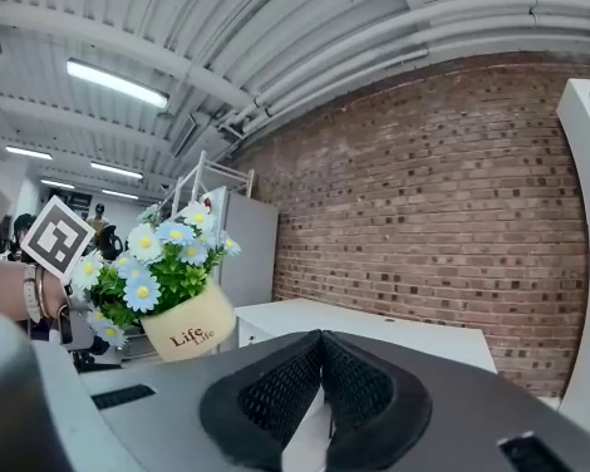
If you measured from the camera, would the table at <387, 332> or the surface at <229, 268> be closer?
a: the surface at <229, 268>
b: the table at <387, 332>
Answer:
b
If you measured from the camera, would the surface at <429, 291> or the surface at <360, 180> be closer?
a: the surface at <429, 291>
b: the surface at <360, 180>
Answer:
a
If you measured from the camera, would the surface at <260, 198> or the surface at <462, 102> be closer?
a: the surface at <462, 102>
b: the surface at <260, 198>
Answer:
a
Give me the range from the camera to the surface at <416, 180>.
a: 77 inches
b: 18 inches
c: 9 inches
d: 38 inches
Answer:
d
